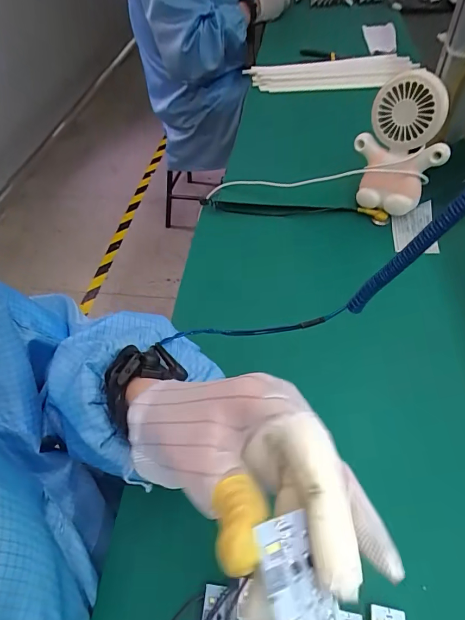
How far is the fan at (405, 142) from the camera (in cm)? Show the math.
Endpoints: (400, 73), (403, 215)
Real size ≈ 17.0 cm
Size in the image = √((403 − 400)² + (215 − 73)²) = 142 px
Focal length ≈ 380 px
Depth = focal length × real size ÷ size in the image = 380 × 17.0 ÷ 142 = 45.5 cm
